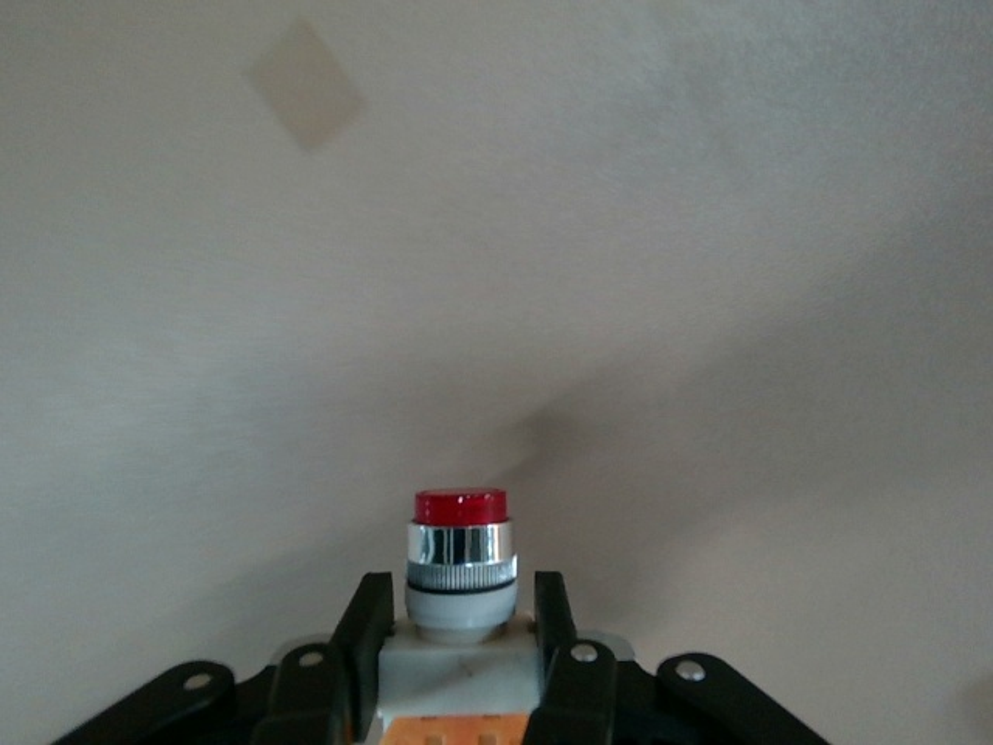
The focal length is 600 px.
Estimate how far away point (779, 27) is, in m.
0.159
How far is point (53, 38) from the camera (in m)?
0.164
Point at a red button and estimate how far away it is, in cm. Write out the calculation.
Position in the image: (453, 508)
Edge pixels: (416, 507), (506, 507)
Apparent span = 506 − 416 = 90 px
Physical span ≈ 2.2 cm
Depth = focal length × physical span ÷ apparent span = 600 × 2.2 ÷ 90 = 14.7 cm
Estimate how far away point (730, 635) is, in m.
0.197
